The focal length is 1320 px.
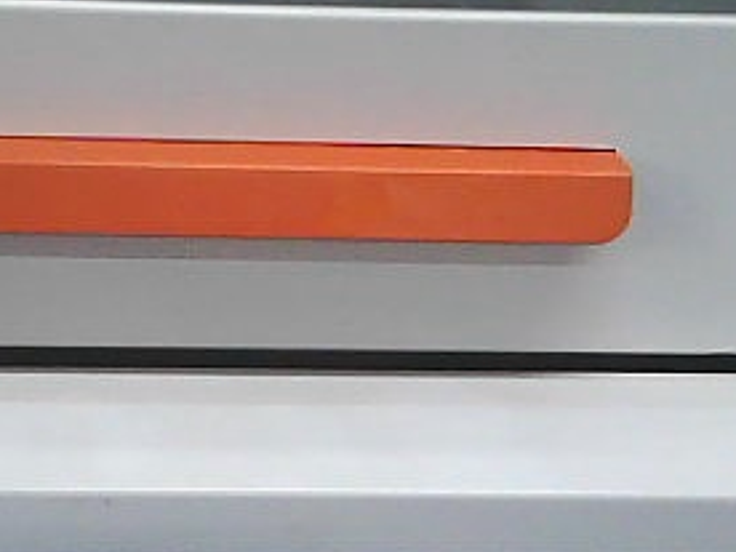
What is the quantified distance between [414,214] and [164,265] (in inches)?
2.96

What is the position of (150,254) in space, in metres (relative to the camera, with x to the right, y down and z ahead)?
(-0.063, -0.007, 0.386)

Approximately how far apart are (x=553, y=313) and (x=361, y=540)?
0.319 ft

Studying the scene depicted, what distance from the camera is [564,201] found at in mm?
378

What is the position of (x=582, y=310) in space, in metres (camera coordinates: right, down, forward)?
(0.066, 0.010, 0.411)

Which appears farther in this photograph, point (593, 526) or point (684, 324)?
point (684, 324)

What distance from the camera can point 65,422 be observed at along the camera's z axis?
14.57 inches

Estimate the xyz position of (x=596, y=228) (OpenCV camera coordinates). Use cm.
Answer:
(6.5, -1.4, 38.1)

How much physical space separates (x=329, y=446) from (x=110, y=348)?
0.262ft

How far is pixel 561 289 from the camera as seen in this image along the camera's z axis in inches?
16.05

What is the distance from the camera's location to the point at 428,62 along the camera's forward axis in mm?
384

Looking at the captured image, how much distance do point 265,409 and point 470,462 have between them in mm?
62

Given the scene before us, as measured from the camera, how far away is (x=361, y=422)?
1.261 feet

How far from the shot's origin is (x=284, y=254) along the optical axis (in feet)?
1.277

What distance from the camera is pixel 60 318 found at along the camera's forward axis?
0.397 meters

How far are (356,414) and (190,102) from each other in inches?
4.04

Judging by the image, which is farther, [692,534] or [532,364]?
[532,364]

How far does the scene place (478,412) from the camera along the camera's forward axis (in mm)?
394

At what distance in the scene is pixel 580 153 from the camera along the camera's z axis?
1.279ft

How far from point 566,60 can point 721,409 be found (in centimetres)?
11.6
